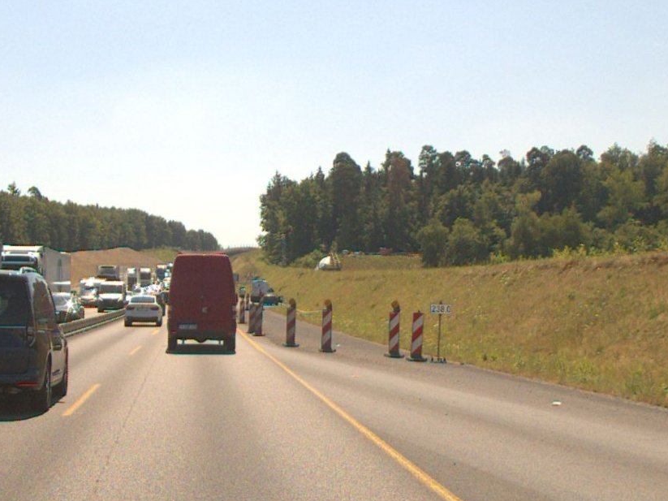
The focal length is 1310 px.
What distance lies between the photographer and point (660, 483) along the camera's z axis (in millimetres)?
11360

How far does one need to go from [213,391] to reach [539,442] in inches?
308

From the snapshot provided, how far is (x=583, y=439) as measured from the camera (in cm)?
1488

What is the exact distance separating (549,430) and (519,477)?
4.30 m

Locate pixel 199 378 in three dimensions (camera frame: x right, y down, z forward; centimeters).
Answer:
(-249, 226, 2403)

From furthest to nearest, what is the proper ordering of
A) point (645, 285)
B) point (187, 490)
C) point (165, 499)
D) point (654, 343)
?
point (645, 285), point (654, 343), point (187, 490), point (165, 499)

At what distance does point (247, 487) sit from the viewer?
34.7 ft

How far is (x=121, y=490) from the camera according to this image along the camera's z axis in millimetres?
10273

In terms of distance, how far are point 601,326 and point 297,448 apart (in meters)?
24.8

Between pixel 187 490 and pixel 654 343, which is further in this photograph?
pixel 654 343

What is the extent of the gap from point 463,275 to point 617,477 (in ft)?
175

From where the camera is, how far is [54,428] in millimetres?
14868

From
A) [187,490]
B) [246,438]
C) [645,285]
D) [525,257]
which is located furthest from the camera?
[525,257]

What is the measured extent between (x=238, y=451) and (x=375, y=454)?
1.37 metres

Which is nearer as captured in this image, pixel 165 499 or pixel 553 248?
pixel 165 499

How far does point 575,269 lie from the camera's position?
156 ft

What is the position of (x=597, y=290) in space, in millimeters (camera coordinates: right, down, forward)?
(8058, 1180, 40965)

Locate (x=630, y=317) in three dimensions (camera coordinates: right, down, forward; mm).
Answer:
(7823, 1699, 35497)

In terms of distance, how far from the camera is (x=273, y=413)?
1726cm

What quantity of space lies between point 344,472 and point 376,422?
4.81 m

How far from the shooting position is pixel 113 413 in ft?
55.2

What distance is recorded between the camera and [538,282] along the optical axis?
5008 cm

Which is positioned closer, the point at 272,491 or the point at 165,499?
the point at 165,499
